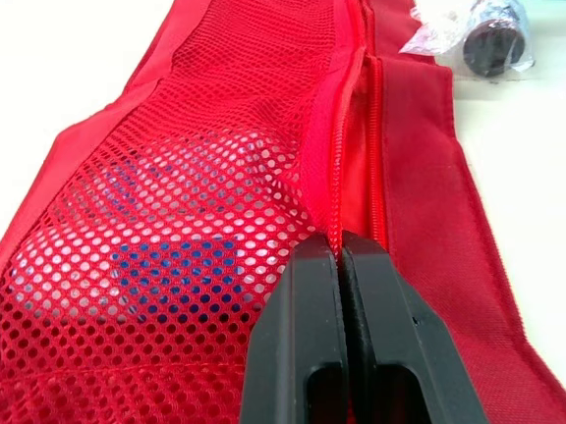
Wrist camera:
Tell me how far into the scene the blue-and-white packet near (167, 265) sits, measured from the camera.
That's 4.4 inches.
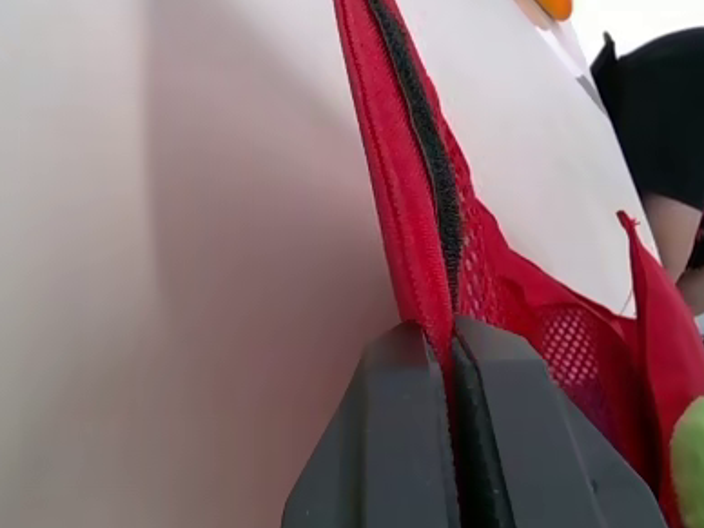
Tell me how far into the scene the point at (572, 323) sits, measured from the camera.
That's 9.8 inches.
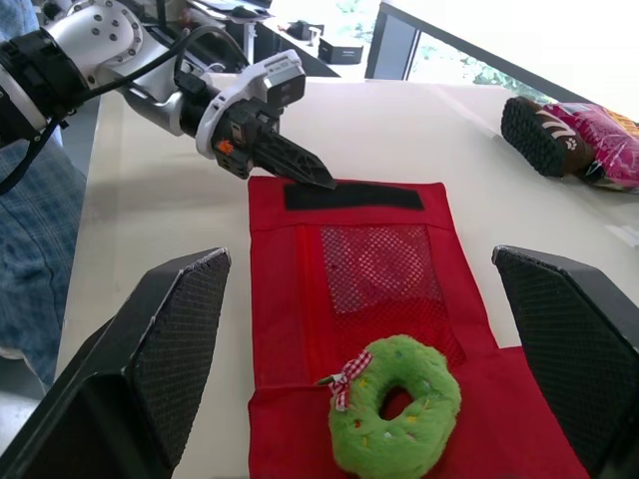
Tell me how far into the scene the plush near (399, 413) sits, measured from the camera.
That's 8.4 inches.
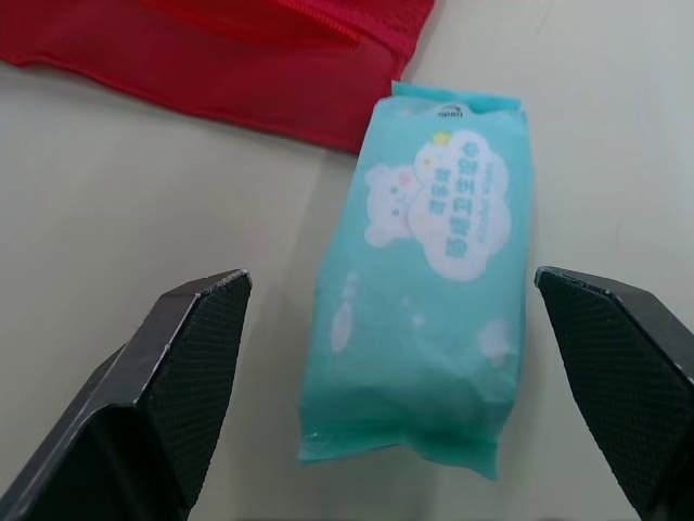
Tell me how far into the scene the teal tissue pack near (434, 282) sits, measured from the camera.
That's 3.7 inches.
